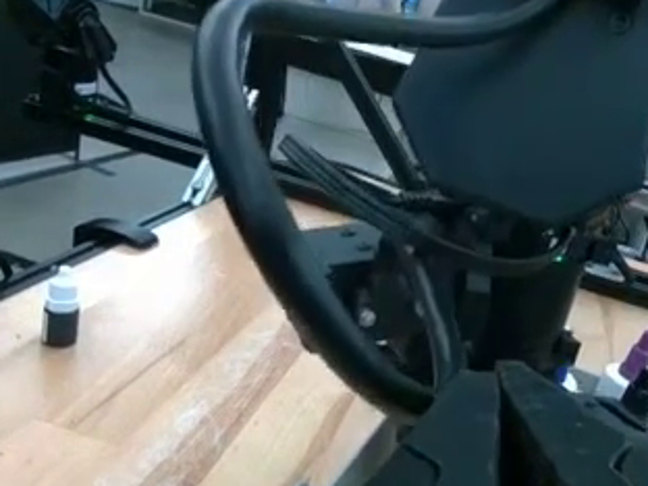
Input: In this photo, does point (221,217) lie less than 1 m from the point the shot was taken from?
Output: Yep
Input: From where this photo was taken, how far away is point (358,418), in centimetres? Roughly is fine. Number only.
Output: 41
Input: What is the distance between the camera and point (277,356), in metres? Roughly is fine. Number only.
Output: 0.46
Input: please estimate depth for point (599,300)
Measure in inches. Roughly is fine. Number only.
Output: 27
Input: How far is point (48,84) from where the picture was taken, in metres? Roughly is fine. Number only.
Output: 0.84
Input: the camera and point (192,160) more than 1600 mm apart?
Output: Nope
